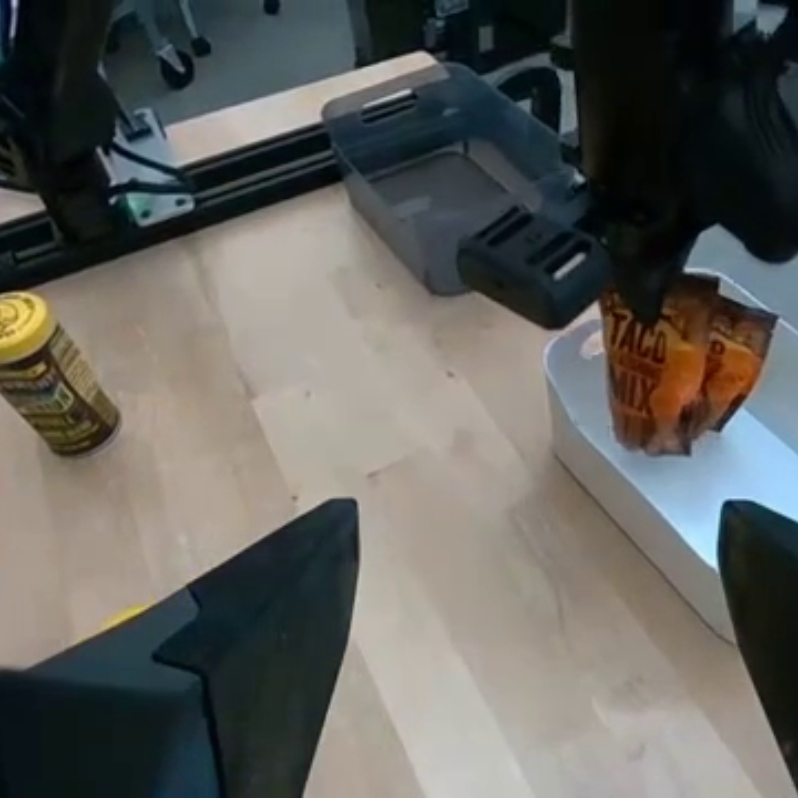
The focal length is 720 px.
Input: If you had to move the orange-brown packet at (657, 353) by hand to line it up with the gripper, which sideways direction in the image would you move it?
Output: Left.
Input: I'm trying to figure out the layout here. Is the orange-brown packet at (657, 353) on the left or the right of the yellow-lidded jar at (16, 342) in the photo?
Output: Right.
